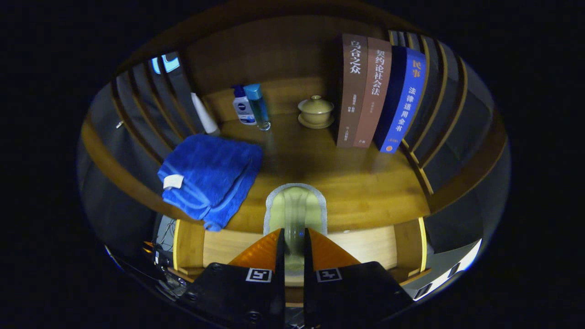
Prompt: Distance from the beige lidded cup @ (315,111) to the spot at (320,208), in mm?
Response: Roughly 241 mm in a straight line.

Prompt: Estimate the camera's range to the drawer @ (365,244). Use mm.
Response: About 269 mm.

Prompt: between the counter @ (365,183) and the folded blue towel @ (207,180) which is further from camera
Response: The counter, by depth.

Prompt: Judging by depth only, is the spot at (258,94) nearer to the viewer than the spot at (320,208)? Write 1 for yes and 0 for no.
Response: 0

